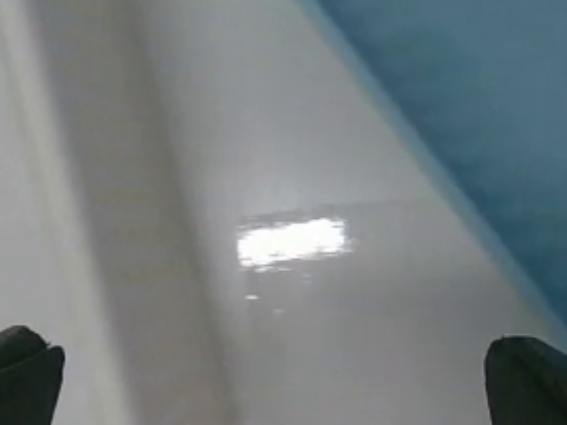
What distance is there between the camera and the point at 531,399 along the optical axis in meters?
0.124

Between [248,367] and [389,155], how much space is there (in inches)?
4.19

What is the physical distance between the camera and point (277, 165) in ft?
1.108

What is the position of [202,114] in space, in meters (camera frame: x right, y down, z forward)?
(-0.035, -0.041, 0.342)

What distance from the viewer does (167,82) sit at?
0.345 metres

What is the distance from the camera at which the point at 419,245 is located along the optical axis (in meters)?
0.329

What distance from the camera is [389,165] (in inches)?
13.07

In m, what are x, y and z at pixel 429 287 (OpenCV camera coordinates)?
(0.060, 0.031, 0.328)

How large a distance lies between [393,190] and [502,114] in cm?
5.4

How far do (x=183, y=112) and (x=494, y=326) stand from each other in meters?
0.158

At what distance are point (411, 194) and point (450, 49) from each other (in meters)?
0.061

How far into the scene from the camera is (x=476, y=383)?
32.4 centimetres

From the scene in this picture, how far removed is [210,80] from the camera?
34.2cm

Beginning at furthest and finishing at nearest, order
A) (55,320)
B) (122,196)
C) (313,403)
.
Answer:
1. (313,403)
2. (122,196)
3. (55,320)

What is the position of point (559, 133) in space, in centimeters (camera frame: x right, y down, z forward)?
(11.2, -3.2, 32.4)

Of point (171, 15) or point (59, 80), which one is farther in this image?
point (171, 15)

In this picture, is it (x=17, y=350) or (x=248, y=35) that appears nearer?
(x=17, y=350)

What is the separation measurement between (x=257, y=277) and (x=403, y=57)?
10.9 centimetres

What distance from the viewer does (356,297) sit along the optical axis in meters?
0.332

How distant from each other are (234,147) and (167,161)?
30 mm

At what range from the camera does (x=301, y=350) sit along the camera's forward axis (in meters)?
0.334

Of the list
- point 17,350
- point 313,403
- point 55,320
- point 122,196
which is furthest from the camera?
point 313,403
